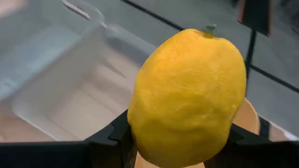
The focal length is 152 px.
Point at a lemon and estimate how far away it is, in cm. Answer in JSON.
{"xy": [187, 97], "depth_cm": 5.5}
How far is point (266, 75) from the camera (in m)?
1.66
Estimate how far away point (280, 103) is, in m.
1.48
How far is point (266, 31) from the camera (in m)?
2.17
